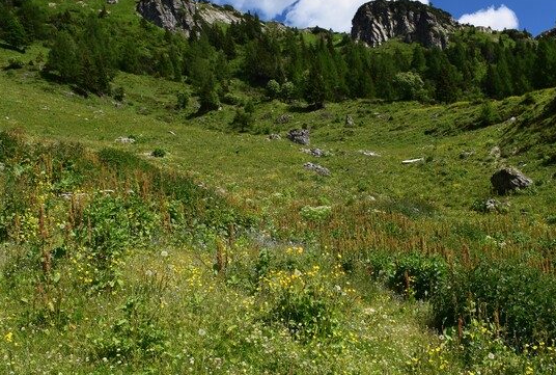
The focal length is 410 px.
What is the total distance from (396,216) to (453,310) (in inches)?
414

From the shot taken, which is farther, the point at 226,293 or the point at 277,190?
the point at 277,190

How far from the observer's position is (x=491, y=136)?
44367 mm

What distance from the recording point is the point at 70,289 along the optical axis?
692 centimetres

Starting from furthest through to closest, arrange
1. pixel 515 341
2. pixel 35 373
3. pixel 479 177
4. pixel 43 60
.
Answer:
pixel 43 60, pixel 479 177, pixel 515 341, pixel 35 373

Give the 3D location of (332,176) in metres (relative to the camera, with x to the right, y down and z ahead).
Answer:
(4.52, -0.94, 33.78)

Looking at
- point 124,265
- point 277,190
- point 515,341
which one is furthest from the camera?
point 277,190

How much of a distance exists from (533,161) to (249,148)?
26.2 metres

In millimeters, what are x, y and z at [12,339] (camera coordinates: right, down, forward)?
(-3449, 1978, 5576)

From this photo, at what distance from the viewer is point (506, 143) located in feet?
126

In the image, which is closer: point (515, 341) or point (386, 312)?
point (515, 341)

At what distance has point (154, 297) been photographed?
6.87 meters

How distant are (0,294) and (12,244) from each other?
74.7 inches

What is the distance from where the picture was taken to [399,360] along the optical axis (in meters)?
6.01

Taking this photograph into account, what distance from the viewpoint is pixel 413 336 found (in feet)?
23.0

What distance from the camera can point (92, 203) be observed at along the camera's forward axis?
10.4 m

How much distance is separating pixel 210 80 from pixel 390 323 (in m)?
78.1

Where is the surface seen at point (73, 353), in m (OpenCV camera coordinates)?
(-2.62, 2.13, 5.43)

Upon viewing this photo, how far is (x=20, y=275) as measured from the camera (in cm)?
709

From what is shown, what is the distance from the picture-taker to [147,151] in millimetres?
31770

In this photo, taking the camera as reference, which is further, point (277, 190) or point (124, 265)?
point (277, 190)

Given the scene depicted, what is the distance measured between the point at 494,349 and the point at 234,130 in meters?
65.0

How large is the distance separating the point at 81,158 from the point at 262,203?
786cm
